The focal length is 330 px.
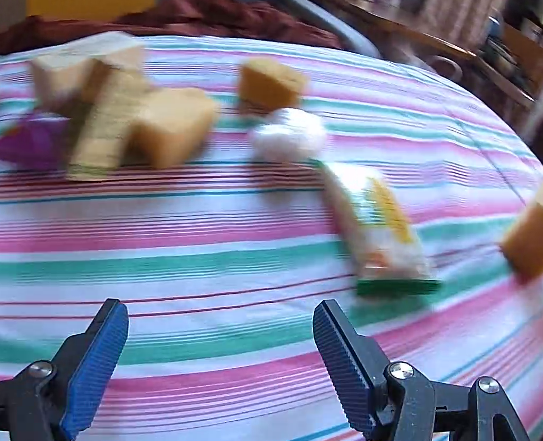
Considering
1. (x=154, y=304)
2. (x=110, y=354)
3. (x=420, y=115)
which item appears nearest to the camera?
(x=110, y=354)

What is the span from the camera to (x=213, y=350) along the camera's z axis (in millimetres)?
135

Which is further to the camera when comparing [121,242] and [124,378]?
[121,242]

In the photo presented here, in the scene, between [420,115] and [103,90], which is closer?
[103,90]

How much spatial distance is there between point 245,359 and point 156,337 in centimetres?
4.1

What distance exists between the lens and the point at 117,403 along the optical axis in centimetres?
10.7

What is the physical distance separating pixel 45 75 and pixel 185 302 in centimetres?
19.9

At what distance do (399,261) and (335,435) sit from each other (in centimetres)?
9.8

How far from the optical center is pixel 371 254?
17.5cm

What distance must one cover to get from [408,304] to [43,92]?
0.303 meters

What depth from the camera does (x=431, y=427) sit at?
0.056m

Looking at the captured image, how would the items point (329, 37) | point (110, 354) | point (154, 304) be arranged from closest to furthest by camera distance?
point (110, 354), point (154, 304), point (329, 37)

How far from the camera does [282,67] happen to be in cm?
29.3

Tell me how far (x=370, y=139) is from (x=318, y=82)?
0.110m

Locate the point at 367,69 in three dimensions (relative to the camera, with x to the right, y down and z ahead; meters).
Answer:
(0.153, -0.226, 0.446)

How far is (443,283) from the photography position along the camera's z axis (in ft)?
0.646

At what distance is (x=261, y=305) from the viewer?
15.7 centimetres

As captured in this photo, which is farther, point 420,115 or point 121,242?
point 420,115

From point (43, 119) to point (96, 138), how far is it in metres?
0.049

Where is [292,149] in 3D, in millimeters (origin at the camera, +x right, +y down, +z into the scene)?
(15, -48, 220)

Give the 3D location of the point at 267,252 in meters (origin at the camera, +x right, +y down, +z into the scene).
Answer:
(-0.002, 0.018, 0.182)

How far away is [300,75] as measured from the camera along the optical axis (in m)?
0.298

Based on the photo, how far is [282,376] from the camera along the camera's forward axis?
135mm
